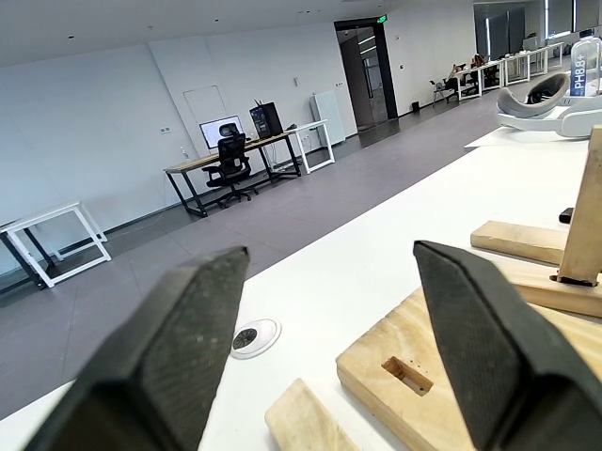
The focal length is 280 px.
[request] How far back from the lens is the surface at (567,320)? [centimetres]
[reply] 21.3
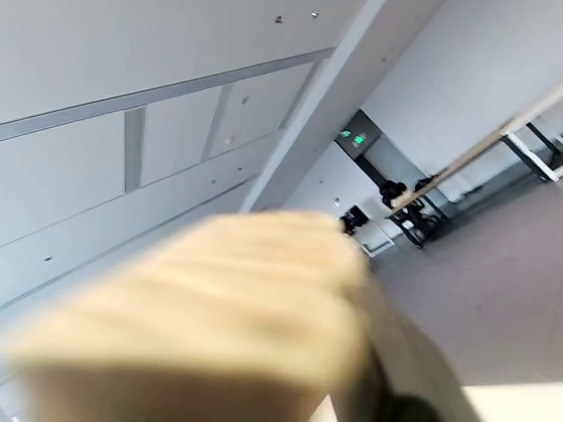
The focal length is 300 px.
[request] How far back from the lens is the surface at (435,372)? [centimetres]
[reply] 6.4
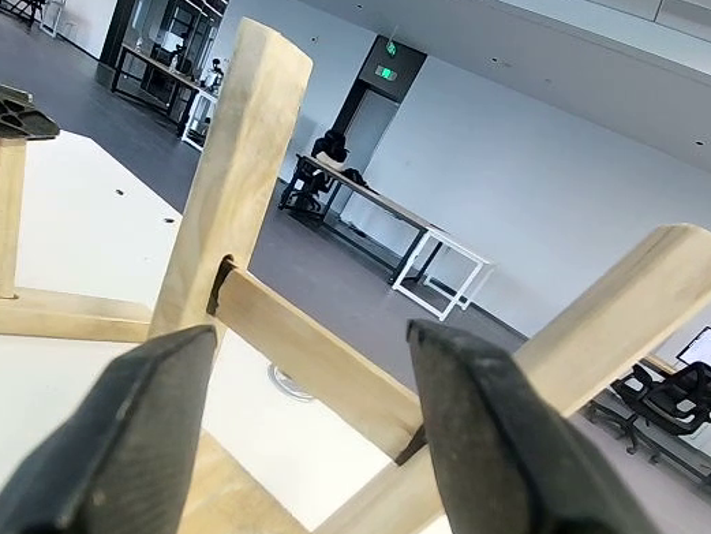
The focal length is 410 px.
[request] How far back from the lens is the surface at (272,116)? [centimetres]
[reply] 16.6
